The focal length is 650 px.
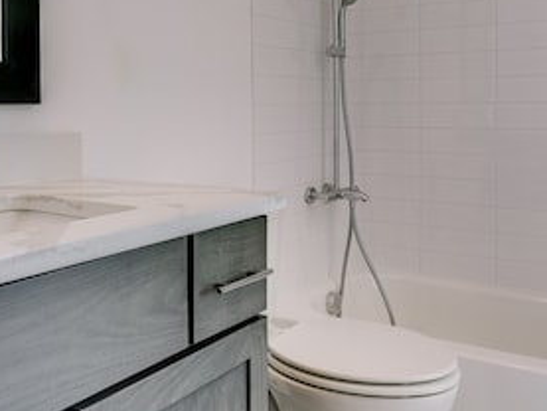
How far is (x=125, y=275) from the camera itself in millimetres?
802

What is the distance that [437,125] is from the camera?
2453mm

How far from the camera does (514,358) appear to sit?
6.06 ft

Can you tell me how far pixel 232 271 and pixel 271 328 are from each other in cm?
86

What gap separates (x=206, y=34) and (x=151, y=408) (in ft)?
3.77

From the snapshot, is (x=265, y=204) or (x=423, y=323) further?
(x=423, y=323)

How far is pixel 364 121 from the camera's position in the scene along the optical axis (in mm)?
2588

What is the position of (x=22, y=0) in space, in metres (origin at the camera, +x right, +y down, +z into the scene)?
(-0.49, -0.40, 1.20)

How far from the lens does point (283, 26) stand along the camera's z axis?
6.92ft

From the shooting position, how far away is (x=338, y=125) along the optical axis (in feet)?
7.75

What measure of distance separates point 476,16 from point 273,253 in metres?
1.13

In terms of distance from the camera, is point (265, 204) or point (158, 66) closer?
point (265, 204)

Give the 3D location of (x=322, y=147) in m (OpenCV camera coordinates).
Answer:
(0.18, -0.22, 2.39)

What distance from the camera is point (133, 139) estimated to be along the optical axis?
4.99 feet

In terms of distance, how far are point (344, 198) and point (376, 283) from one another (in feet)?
1.06

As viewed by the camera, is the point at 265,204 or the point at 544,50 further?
the point at 544,50

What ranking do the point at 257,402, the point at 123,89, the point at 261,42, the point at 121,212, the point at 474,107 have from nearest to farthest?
the point at 121,212, the point at 257,402, the point at 123,89, the point at 261,42, the point at 474,107

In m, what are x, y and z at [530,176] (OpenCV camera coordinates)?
(0.88, -0.11, 2.31)

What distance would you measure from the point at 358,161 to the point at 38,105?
1.57 m

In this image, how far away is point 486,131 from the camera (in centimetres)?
236

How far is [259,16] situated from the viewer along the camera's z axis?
1.98m

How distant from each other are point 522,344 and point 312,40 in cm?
127

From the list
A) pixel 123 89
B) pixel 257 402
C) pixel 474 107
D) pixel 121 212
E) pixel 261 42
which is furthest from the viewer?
pixel 474 107
